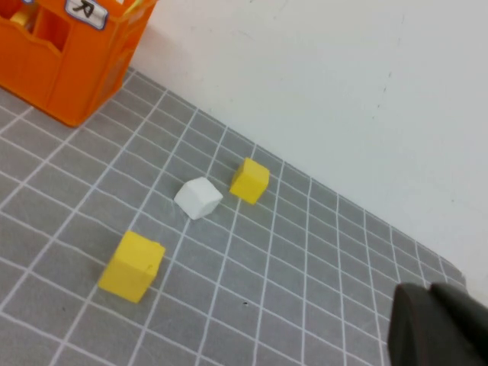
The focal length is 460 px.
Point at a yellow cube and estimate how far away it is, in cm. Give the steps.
Pixel: (131, 271)
Endpoints: (119, 295), (146, 240)
Span in pixels = √((146 - 119)² + (295 - 240)²) = 61 px
Real span ≈ 4.6 cm
Distance = focal length · real span / span in pixels = 460 · 4.6 / 61 = 34.7 cm
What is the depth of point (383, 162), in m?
0.645
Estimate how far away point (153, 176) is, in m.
0.486
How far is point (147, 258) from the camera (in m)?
0.354
